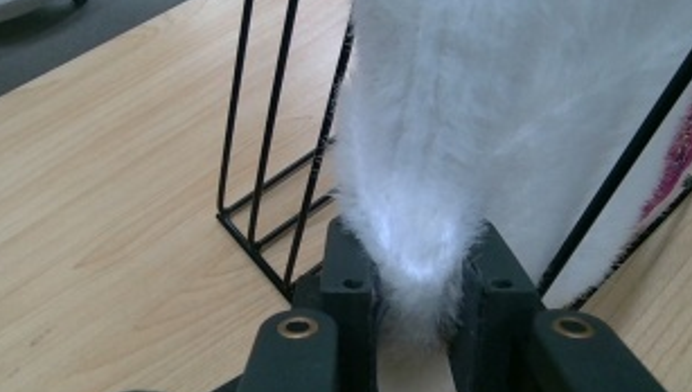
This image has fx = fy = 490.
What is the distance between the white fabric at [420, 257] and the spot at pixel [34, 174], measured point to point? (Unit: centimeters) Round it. 30 centimeters
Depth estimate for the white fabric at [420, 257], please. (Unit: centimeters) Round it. 8 centimeters
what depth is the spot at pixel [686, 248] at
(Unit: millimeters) 223 millimeters
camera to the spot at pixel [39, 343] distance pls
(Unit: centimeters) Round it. 23 centimeters
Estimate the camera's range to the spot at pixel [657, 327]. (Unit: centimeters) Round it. 20 centimeters
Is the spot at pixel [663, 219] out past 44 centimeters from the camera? no
